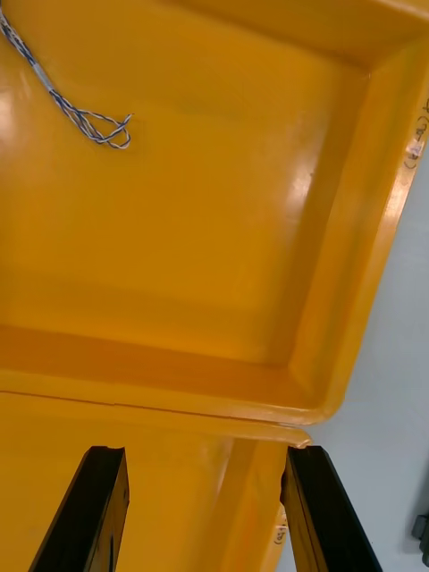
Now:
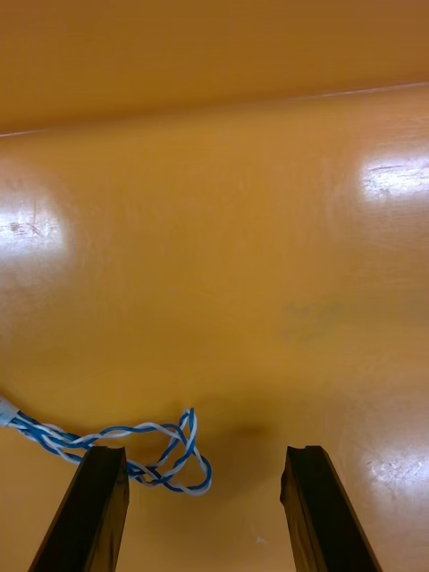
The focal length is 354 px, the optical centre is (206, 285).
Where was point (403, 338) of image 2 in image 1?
[221, 127]
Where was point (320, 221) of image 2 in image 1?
[202, 65]
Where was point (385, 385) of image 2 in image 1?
[209, 146]
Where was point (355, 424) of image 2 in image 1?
[193, 159]
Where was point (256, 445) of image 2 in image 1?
[150, 152]
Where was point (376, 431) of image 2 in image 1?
[201, 166]
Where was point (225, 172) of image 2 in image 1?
[172, 29]
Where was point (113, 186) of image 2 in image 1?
[127, 15]
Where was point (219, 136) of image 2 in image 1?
[174, 14]
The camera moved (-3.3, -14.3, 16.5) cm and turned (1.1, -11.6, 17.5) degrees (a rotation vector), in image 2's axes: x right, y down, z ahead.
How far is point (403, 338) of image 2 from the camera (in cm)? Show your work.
Match in image 1: (221, 127)
Lens distortion: small
With the camera's turn undone = (221, 127) rotated by (-1.1, 11.6, -17.5) degrees = (244, 125)
Parallax in y = 125 - 338 = -213 px
Pixels from centre = 125 - 285 = -160 px
Depth = (focal length * move down - pixels from centre * move ahead) / parallax = (354 * (-14.3) - (-160) * 16.5) / (-213) = (-5062.2 - (-2640)) / (-213) = -2422.2 / (-213) = 11.4 cm
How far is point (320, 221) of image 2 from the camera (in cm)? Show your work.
Match in image 1: (202, 65)
Lens distortion: small
With the camera's turn undone = (202, 65) rotated by (-1.1, 11.6, -17.5) degrees = (208, 75)
Parallax in y = 75 - 221 = -146 px
Pixels from centre = 75 - 285 = -210 px
Depth = (focal length * move down - pixels from centre * move ahead) / parallax = (354 * (-14.3) - (-210) * 16.5) / (-146) = (-5062.2 - (-3465)) / (-146) = -1597.2 / (-146) = 10.9 cm
